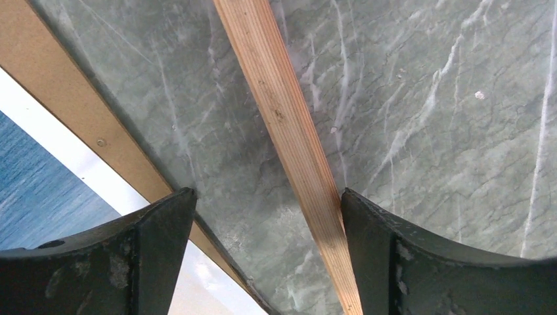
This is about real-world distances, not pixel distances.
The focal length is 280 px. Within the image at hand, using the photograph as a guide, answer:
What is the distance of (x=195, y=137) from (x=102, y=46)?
5.7 cm

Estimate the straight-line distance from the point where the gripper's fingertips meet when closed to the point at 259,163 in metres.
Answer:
0.016

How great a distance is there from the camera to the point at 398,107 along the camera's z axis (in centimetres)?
14.1

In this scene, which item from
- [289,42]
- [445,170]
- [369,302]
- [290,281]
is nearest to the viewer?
[369,302]

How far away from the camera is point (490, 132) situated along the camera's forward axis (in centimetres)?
14.6

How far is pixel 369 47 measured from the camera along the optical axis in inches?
5.16

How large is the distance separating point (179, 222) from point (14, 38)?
0.108m

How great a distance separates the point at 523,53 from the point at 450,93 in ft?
0.120

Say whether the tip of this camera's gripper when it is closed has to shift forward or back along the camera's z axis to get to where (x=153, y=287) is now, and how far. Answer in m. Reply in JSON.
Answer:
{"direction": "back", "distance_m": 0.046}

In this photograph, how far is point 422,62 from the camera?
134mm

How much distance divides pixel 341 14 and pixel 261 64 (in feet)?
0.149

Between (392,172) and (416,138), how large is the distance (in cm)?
2.1

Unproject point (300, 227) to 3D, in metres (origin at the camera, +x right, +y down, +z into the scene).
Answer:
(0.013, 0.039, 0.161)

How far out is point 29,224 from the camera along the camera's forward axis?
152 mm

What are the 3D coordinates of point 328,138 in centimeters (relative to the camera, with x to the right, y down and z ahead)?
(2.6, -1.1, 14.5)

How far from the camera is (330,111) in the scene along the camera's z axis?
14.0 cm

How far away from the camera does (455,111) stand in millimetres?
142

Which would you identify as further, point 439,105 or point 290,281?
point 290,281

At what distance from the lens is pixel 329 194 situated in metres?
0.136

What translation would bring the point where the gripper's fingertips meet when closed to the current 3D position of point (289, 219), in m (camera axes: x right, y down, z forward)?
(0.013, 0.016, 0.010)

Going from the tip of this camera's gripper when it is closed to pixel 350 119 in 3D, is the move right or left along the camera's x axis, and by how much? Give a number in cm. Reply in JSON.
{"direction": "right", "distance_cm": 4.2}

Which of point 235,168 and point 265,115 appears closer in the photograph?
point 265,115

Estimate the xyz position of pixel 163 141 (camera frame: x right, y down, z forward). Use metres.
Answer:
(-0.057, -0.009, 0.143)

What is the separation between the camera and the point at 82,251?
0.221 feet

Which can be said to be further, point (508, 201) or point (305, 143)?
point (508, 201)

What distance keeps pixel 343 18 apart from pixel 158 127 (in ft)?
0.333

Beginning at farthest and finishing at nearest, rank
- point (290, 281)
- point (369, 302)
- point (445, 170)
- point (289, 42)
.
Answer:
point (290, 281)
point (445, 170)
point (289, 42)
point (369, 302)
